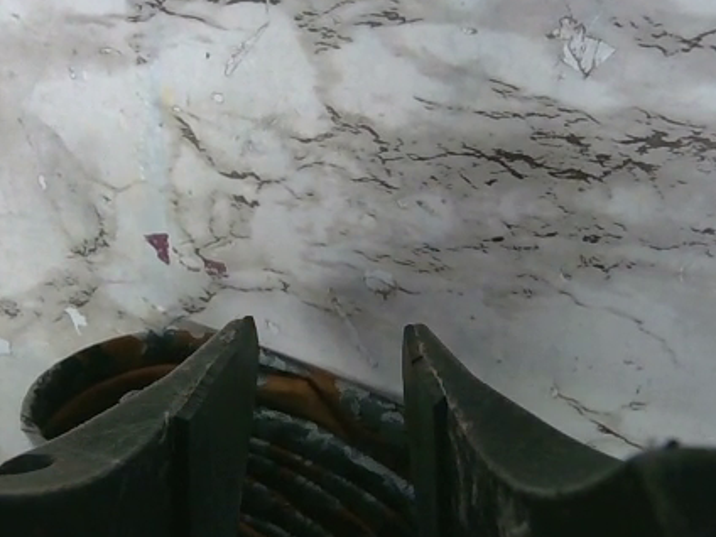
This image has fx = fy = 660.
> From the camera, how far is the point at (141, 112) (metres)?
It's 0.161 metres away.
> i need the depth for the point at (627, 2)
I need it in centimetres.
Somewhere near 11.7 centimetres.
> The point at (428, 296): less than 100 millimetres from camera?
no
